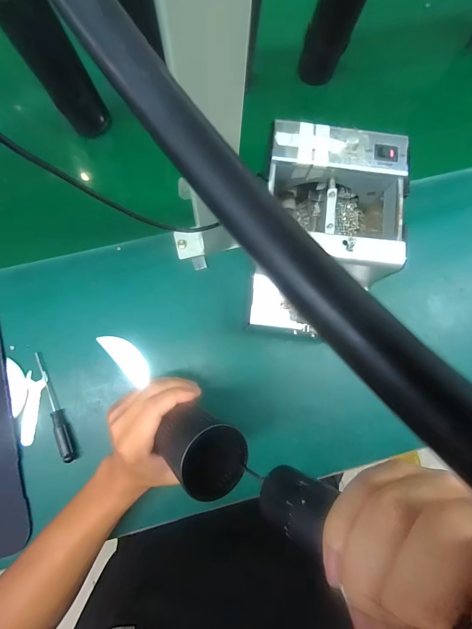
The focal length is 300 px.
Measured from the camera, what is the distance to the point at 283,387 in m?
0.386

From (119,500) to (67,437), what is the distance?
0.104 metres

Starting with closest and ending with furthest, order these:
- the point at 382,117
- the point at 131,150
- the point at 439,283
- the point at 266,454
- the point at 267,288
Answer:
the point at 267,288 < the point at 266,454 < the point at 439,283 < the point at 131,150 < the point at 382,117

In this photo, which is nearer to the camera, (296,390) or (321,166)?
(321,166)

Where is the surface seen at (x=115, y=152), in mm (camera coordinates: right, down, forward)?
(-196, -265, 492)

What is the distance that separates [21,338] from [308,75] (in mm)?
552

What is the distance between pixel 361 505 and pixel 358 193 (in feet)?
0.924

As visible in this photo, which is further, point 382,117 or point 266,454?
point 382,117

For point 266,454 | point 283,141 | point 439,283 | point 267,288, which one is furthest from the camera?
point 439,283

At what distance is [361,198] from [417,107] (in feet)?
1.580

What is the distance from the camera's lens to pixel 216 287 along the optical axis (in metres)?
0.394

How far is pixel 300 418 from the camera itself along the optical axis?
0.376 m

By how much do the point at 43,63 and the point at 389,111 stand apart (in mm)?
624

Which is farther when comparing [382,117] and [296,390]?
[382,117]

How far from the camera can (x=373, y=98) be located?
622mm

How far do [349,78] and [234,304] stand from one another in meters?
0.559

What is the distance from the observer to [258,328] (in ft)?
1.288

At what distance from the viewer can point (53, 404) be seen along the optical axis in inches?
13.91

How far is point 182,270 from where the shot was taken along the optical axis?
396 millimetres

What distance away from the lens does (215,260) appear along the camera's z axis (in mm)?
396

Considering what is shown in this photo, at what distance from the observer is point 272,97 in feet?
1.631

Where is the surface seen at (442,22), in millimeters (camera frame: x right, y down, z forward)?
(354, -500, 517)

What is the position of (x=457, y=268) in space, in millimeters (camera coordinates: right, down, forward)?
(311, -65, 422)
